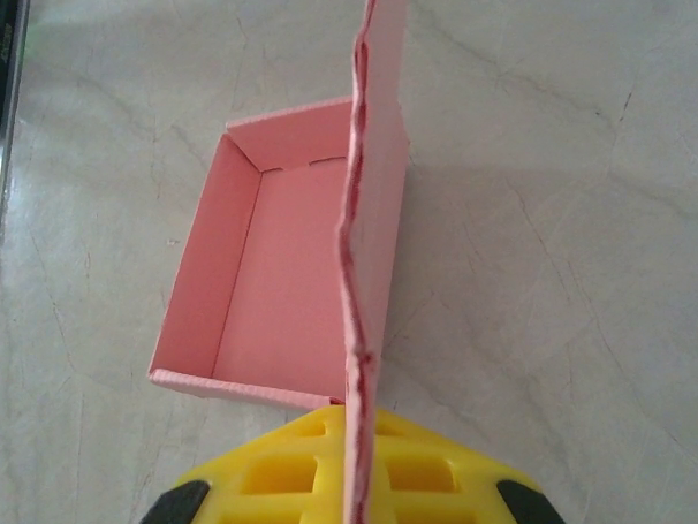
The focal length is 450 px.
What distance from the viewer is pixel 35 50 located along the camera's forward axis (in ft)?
1.394

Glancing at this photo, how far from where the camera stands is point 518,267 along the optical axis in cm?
22.8

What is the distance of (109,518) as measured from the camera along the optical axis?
0.840ft

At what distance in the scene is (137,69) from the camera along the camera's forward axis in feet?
1.209

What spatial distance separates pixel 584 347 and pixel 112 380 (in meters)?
0.272

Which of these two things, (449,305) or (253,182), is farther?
(253,182)

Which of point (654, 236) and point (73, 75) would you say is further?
point (73, 75)

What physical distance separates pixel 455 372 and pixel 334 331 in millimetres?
64

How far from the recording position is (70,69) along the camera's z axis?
0.397 m

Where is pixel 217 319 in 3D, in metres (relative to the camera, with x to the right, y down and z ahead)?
(-0.074, 0.032, 0.253)

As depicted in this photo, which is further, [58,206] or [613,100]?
[58,206]

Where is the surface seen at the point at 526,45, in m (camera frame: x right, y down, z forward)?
(0.104, -0.127, 0.265)

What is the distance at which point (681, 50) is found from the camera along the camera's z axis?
9.29 inches

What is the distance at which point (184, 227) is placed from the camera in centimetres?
30.3

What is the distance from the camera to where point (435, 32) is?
0.287 meters

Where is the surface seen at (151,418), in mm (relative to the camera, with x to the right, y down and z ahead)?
(-118, 94, 267)

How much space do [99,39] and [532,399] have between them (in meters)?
0.445

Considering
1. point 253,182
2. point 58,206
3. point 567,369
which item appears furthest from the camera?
point 58,206

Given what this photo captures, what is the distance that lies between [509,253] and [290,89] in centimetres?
18.5

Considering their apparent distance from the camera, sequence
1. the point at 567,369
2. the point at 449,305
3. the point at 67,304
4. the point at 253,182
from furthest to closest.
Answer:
the point at 67,304 → the point at 253,182 → the point at 449,305 → the point at 567,369

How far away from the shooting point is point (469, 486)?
0.205ft

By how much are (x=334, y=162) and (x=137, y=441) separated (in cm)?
20.4

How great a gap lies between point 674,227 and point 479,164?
9.7cm
